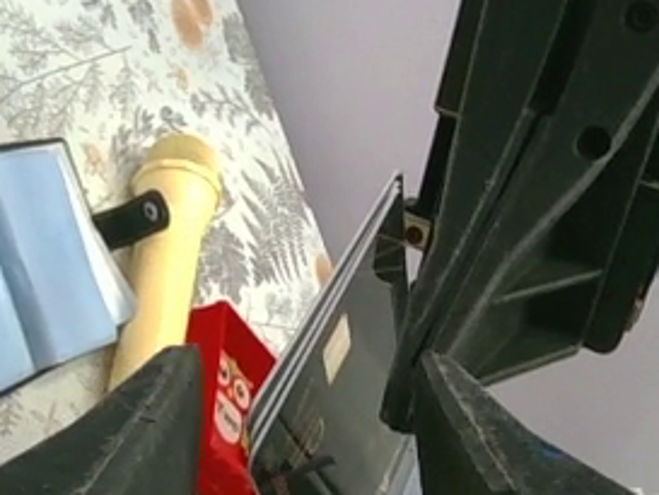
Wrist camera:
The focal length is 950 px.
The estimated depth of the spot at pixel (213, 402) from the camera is 0.498 m.
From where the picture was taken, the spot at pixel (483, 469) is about 0.094 m away.
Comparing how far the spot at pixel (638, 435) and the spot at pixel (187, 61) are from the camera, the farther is the spot at pixel (638, 435).
